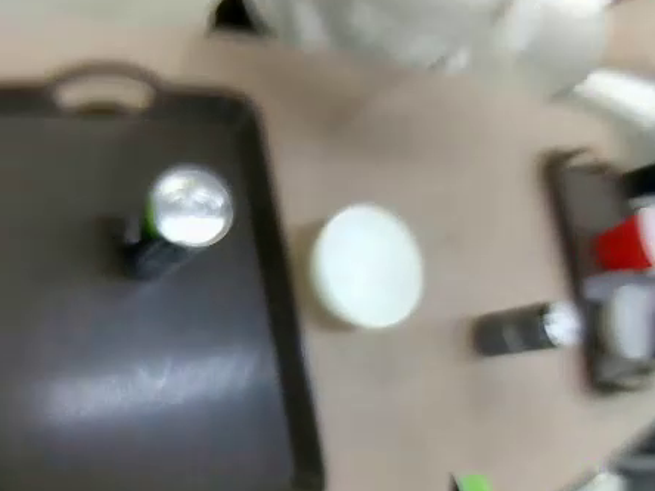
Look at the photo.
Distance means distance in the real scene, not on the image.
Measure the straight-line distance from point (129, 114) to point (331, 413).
About 35.1 cm.
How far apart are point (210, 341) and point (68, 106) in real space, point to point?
roughly 24.7 cm
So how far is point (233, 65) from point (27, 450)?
Around 42.8 cm, point to point.
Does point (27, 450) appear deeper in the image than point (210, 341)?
Nope
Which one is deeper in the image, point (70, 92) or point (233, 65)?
I think point (233, 65).
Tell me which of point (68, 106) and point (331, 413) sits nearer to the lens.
Point (68, 106) is closest.
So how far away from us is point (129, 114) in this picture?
Around 46.4 cm.
